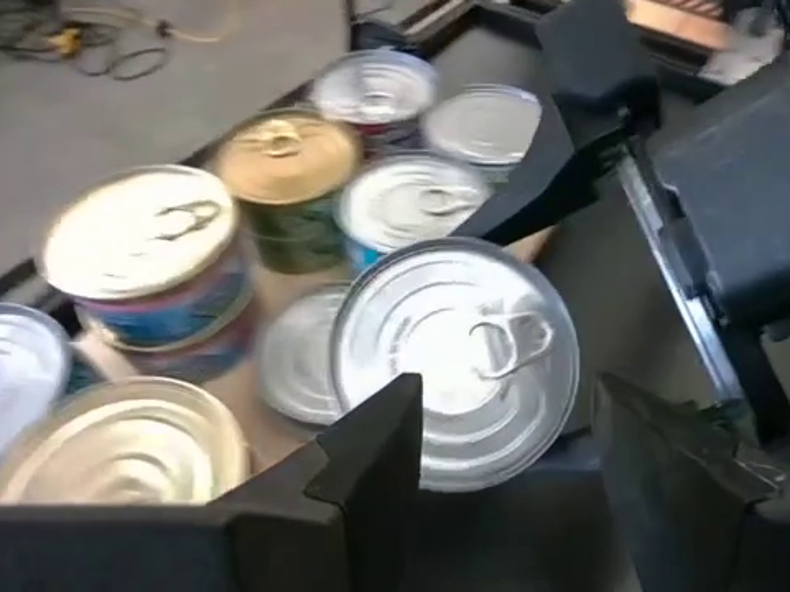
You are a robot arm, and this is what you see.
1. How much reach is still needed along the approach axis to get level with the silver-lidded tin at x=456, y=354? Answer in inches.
2.4 in
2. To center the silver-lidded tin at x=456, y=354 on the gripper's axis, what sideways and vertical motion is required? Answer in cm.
Left: 1.2 cm, then down: 2.1 cm
